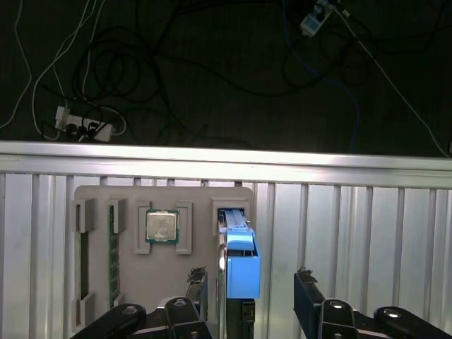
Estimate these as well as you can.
Width of the processor chip seen at x=162, y=222 greater than 20 millimetres?
(A) No
(B) Yes
Answer: (B)
From the camera's point of view, is the processor chip seen at x=162, y=222 or the white power strip seen at x=63, y=116 farther away?
(A) the white power strip
(B) the processor chip
Answer: (A)
